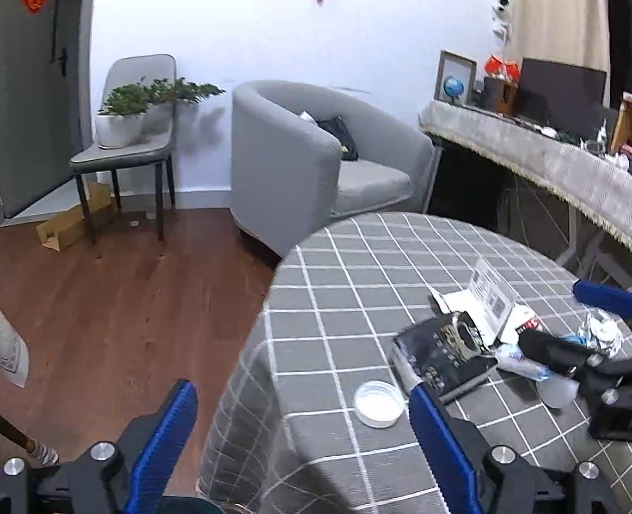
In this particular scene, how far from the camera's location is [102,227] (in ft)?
4.707

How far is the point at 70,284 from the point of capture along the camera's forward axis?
1034 millimetres

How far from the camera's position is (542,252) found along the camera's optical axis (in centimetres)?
136.9

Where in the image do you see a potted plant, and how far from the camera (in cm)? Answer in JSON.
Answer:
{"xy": [125, 115], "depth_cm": 105.3}

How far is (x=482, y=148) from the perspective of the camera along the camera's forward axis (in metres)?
1.251

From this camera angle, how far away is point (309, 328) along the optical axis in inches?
9.94

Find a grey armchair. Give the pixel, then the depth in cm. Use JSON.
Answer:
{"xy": [332, 153], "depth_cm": 89.4}

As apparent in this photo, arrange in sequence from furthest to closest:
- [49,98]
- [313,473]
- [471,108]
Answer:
[49,98] → [471,108] → [313,473]

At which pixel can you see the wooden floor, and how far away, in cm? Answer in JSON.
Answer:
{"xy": [114, 306], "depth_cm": 96.6}

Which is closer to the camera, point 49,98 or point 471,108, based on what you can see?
point 471,108

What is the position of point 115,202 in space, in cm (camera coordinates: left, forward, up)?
(101.8, 148.4, 30.7)

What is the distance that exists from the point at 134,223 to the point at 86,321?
71.8cm

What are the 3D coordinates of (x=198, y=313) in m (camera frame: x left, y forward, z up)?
(0.370, 0.997, -0.173)

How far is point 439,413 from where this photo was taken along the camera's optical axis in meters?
0.091

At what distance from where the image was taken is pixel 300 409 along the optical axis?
0.616 ft

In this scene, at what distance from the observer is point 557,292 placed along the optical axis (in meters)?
0.357

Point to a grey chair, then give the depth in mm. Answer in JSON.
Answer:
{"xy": [130, 153], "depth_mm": 1050}

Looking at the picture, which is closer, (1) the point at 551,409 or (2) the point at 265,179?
(1) the point at 551,409

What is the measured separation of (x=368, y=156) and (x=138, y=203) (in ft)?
3.865

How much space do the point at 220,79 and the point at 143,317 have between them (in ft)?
3.694

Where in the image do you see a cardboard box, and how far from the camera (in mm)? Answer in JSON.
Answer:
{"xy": [71, 219], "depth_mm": 1315}

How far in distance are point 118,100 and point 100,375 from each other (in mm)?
959
